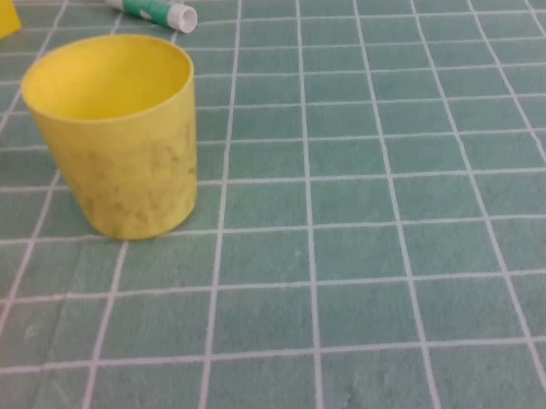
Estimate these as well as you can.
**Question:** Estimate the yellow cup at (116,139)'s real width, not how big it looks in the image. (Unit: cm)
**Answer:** 6.9 cm

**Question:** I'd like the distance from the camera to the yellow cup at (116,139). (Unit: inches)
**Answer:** 11.6 in

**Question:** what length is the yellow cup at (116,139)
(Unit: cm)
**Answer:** 10.5 cm

